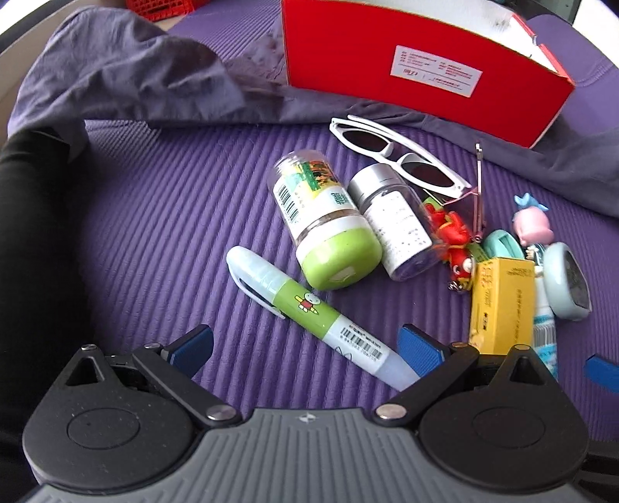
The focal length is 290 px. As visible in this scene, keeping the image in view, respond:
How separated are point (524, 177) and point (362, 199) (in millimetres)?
184

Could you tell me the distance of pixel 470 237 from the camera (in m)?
0.153

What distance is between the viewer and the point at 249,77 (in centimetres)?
25.1

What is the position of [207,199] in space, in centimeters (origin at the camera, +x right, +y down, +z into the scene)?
(-7.5, -4.2, 20.7)

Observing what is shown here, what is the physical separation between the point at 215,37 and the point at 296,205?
43.8 centimetres

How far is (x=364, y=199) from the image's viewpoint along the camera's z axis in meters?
0.165

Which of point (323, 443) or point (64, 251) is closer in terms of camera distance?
point (323, 443)

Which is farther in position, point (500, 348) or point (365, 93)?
point (365, 93)

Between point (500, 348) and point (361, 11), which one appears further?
point (361, 11)

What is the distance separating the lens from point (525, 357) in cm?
7.0

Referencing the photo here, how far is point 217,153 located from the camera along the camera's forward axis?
229 millimetres

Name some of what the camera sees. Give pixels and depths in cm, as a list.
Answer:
- open red box [426, 66]: 19.4 cm
- silver-capped bottle [391, 221]: 15.2 cm
- green-capped bottle [325, 228]: 14.3 cm
- red keychain [453, 236]: 15.5 cm

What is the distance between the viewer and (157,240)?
193 millimetres

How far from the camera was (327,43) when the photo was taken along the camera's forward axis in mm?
200

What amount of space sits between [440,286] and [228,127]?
22.3cm

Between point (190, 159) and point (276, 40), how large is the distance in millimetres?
243

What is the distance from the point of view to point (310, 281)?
147mm

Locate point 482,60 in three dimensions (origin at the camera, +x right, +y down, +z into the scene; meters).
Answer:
(0.146, -0.163, 0.165)
